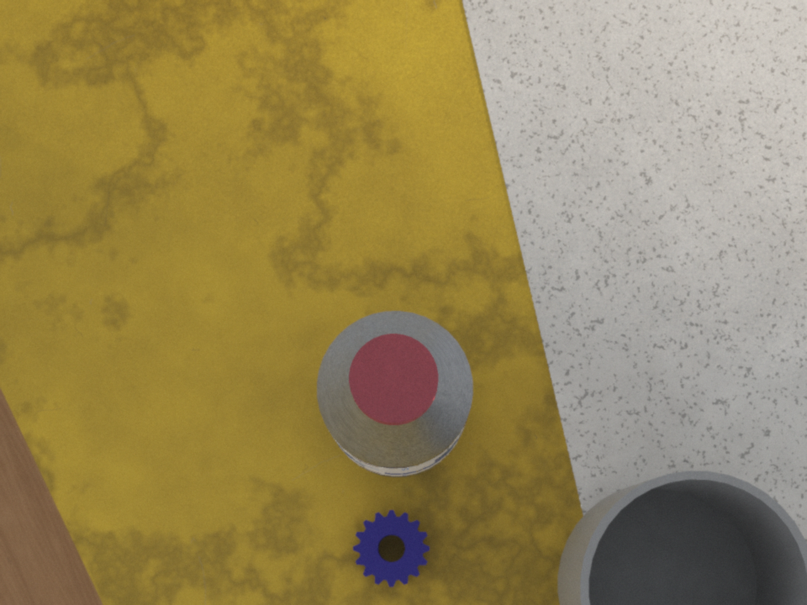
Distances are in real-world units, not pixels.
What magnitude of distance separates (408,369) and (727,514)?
18.3 cm

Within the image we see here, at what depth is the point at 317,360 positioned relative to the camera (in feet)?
2.686

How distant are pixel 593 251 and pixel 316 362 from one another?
0.121 meters

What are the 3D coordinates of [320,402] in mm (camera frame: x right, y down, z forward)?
(-29, 36, 719)

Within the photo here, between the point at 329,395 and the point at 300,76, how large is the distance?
6.90 inches

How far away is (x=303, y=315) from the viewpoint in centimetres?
82.1

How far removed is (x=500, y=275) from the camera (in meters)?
0.823

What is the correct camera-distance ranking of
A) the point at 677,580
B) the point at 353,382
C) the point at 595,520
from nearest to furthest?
the point at 353,382 < the point at 595,520 < the point at 677,580

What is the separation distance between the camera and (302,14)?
83.7cm

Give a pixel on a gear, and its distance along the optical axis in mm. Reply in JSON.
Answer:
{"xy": [374, 540], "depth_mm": 792}

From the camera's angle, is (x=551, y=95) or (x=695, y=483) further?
(x=551, y=95)

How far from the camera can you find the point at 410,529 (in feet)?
2.599

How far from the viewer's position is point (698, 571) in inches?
31.58

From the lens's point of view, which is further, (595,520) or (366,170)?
(366,170)

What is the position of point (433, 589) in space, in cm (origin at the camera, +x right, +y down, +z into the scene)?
(1.2, 11.4, 80.7)

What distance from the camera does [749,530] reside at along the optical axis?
780 millimetres

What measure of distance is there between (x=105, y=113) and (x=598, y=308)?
217mm

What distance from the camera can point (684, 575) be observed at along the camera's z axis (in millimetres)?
802
